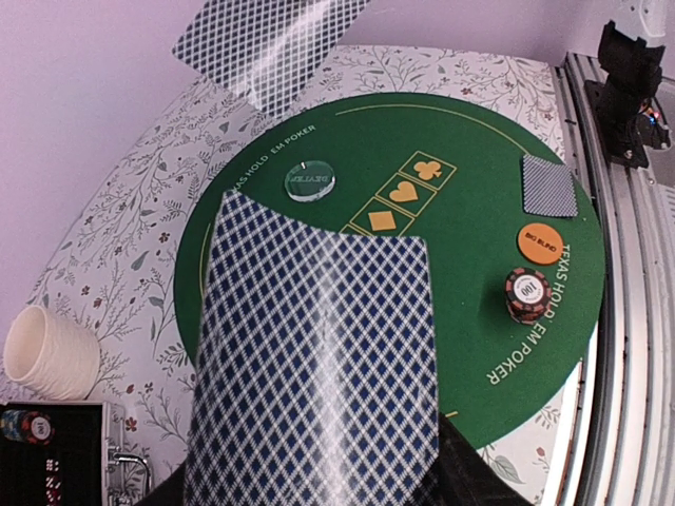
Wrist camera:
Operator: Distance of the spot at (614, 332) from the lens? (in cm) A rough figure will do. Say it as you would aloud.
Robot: Twenty-six centimetres
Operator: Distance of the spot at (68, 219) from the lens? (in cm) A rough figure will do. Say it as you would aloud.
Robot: Forty-nine centimetres
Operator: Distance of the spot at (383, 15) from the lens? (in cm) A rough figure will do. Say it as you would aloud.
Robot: Fifty-nine centimetres
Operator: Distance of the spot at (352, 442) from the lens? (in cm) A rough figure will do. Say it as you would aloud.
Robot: Seven centimetres
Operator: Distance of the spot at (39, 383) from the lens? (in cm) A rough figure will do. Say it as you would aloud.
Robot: Twenty-seven centimetres
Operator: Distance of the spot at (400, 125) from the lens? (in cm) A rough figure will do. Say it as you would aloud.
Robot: Forty-five centimetres
